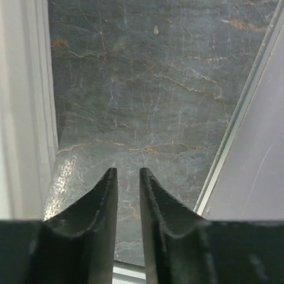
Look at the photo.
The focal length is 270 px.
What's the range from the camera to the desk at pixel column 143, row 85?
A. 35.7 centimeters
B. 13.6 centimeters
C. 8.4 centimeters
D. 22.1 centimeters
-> A
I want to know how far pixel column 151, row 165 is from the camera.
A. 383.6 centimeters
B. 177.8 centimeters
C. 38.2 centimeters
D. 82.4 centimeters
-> C
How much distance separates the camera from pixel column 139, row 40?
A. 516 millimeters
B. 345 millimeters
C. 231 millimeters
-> B
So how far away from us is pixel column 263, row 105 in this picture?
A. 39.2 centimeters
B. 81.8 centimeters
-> A
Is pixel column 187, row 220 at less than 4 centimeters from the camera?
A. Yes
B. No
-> B
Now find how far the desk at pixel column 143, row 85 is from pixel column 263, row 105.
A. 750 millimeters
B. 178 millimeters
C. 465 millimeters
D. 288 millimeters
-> B
